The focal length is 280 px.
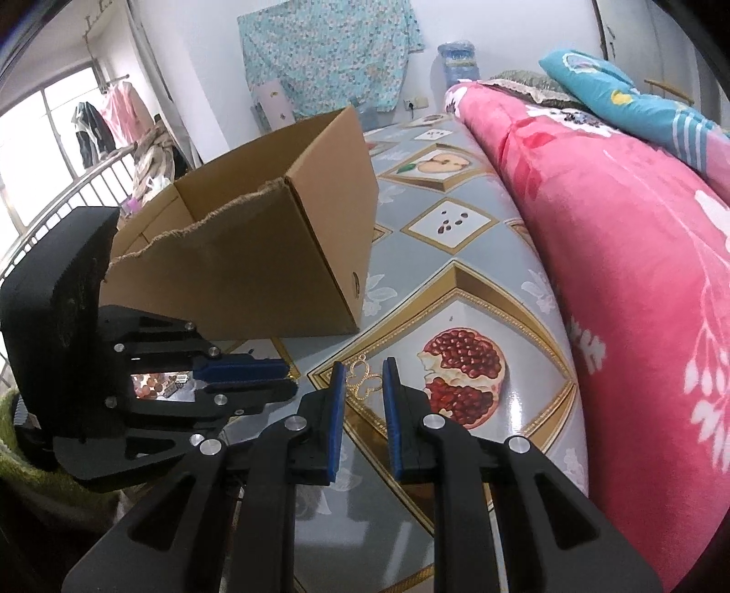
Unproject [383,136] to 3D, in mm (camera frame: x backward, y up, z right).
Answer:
(-508, 338, 44)

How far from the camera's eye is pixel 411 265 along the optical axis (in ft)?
0.71

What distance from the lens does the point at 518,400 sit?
0.12 meters

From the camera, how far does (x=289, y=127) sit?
27.2cm

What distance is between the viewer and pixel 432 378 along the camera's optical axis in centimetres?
14.9

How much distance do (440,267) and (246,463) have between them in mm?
181

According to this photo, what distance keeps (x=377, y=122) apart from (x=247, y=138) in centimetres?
97.3

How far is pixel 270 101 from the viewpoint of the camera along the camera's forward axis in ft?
5.22

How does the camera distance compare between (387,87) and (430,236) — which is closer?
(430,236)

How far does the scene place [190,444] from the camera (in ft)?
0.32

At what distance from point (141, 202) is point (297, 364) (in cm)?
197.3

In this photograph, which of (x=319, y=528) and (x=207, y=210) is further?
(x=207, y=210)

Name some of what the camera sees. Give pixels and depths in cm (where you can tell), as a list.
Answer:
- pink floral quilt (616, 274)
- gold clover-shaped pendant (362, 380): 16.3 cm

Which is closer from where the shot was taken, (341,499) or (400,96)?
(341,499)

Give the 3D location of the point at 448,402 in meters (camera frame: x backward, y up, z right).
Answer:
(-0.136, -0.054, 0.045)

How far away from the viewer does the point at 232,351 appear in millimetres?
210

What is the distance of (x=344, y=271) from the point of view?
169mm

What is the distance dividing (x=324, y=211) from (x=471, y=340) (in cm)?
11.1
